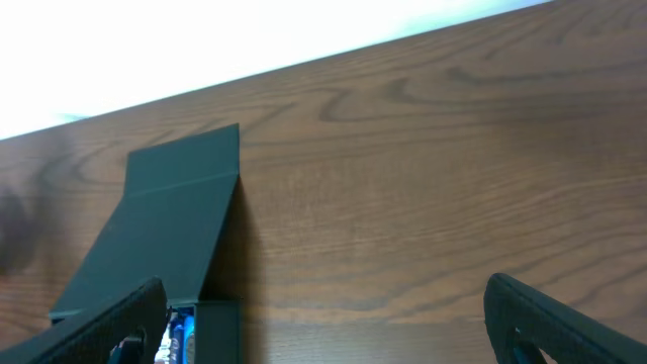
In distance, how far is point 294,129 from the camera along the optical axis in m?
0.446

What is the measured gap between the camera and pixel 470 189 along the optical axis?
1.160ft

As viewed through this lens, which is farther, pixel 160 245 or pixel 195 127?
pixel 195 127

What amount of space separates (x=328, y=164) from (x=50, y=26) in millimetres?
422

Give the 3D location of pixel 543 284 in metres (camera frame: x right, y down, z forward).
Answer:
(0.210, 0.098, 0.307)

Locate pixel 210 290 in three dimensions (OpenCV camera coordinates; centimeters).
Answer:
(-13.7, 13.8, 40.8)

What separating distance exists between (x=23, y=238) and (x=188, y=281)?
16.07 inches

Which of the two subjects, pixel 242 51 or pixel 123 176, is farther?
pixel 123 176

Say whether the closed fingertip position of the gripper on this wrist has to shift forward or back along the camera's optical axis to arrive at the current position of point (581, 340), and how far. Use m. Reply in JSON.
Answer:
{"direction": "back", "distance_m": 0.035}

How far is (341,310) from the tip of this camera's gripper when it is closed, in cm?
28.1

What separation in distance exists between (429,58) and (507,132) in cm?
13.8

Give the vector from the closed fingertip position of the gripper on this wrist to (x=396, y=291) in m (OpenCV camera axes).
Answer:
(0.080, 0.082, 0.248)

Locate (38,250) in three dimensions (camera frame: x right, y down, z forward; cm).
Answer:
(-45.0, 11.2, 52.0)

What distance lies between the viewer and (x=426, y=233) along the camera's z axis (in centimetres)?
35.3

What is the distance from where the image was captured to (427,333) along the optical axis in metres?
0.323

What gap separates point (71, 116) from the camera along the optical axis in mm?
602

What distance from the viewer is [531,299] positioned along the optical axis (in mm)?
74

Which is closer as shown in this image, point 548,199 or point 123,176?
point 548,199

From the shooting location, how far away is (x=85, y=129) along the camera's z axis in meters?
0.581

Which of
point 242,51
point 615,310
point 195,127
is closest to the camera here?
point 615,310

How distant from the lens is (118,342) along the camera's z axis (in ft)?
0.258

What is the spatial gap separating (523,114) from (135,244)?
485mm

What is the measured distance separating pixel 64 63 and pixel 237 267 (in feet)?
1.356

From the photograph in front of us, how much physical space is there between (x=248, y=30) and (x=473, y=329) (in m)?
0.440

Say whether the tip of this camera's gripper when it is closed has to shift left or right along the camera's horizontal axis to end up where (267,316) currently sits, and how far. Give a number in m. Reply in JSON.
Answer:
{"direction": "left", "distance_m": 0.061}

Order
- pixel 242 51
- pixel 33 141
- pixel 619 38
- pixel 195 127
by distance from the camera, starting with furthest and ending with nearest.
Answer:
pixel 33 141 > pixel 195 127 > pixel 242 51 > pixel 619 38

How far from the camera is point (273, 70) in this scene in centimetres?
49.2
